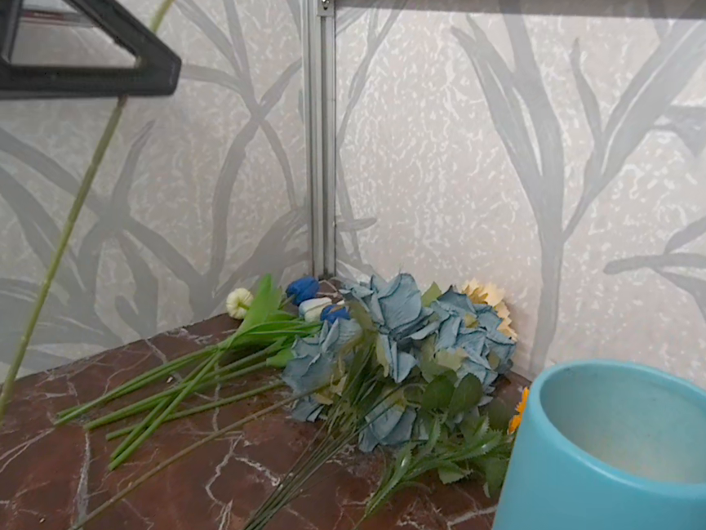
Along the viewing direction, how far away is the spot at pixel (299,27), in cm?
Estimated at 78.5 cm.

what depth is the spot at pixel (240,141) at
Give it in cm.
Maybe 77.8 cm.

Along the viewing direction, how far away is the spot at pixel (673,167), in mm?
I'd estimate 473 mm.

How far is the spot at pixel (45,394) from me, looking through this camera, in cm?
Somewhere near 57.5 cm.

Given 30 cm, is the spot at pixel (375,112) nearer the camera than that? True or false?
false

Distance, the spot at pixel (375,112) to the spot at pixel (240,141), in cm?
That's roughly 18.9 cm.

